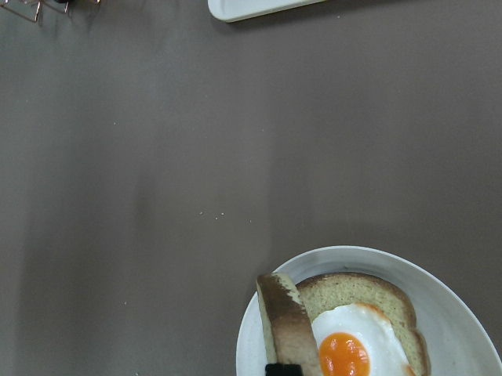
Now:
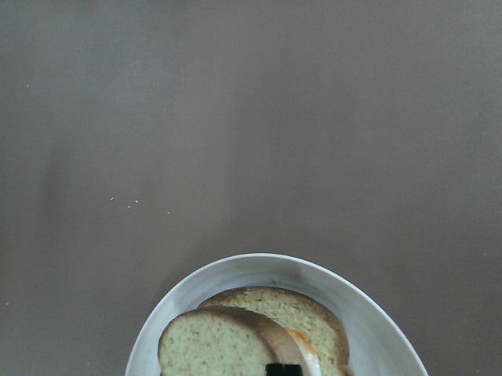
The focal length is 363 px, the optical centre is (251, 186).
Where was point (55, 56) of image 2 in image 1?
[133, 96]
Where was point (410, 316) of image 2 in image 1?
[465, 286]
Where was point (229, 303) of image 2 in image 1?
[311, 288]
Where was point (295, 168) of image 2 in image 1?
[353, 172]
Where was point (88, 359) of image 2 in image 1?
[199, 342]
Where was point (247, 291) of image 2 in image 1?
[325, 277]
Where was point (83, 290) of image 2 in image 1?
[187, 287]
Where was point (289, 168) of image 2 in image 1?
[348, 173]
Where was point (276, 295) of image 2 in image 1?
[350, 278]
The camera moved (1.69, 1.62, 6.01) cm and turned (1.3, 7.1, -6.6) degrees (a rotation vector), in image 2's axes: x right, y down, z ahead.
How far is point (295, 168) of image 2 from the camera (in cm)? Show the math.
Match in image 1: (353, 172)
Lens distortion: small
Without the rotation = (353, 172) rotated by (-1.3, -7.1, 6.6) degrees = (306, 189)
Parallax in y = 189 - 168 = 21 px
Pixels from centre = 189 - 186 = 3 px
Depth = (focal length · move down - pixels from centre · move ahead) / parallax = (363 · 1.62 - 3 · 6.01) / 21 = (588.06 - 18.03) / 21 = 570.03 / 21 = 27.1 cm
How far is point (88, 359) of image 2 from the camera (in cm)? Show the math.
Match in image 1: (199, 342)
Lens distortion: small
Without the rotation = (199, 342) rotated by (-1.3, -7.1, 6.6) degrees = (132, 347)
Parallax in x = 132 - 88 = 44 px
Pixels from centre = 132 - 251 = -119 px
Depth = (focal length · move right - pixels from centre · move ahead) / parallax = (363 · 1.69 - (-119) · 6.01) / 44 = (613.47 - (-715.19)) / 44 = 1328.66 / 44 = 30.2 cm
